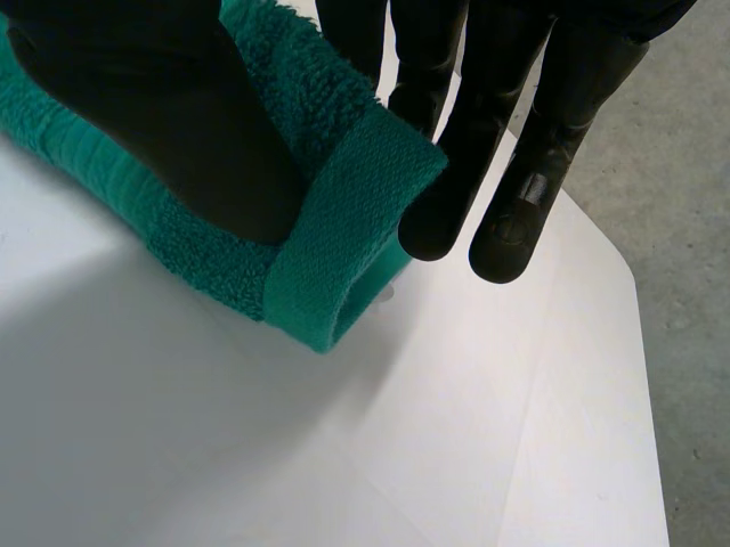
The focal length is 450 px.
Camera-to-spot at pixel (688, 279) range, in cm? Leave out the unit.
57.8

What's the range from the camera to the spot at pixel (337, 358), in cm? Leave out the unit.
17.7

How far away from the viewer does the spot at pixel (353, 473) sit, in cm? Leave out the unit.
15.7

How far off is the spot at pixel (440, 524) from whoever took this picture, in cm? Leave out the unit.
16.8

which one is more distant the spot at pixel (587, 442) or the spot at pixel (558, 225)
spot at pixel (558, 225)

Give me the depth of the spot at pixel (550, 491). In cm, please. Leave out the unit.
22.0

